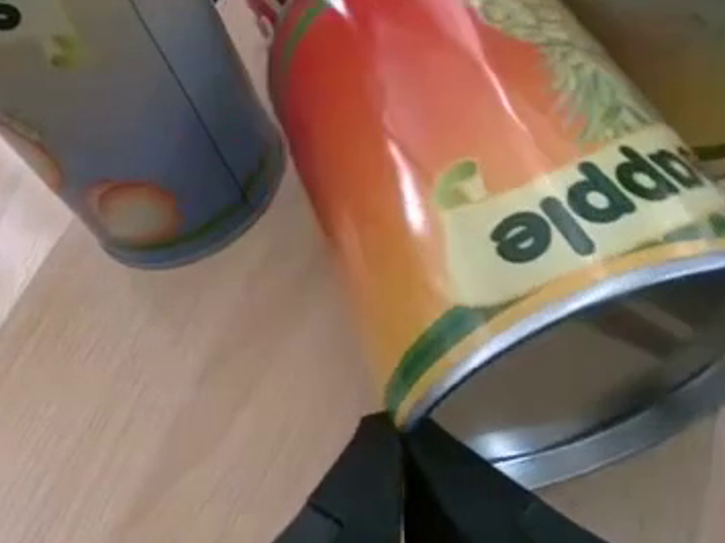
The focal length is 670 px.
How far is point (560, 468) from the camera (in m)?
0.141
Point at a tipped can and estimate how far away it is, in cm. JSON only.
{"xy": [544, 219], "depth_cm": 9.6}
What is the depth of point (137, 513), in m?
0.156
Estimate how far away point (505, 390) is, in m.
0.135
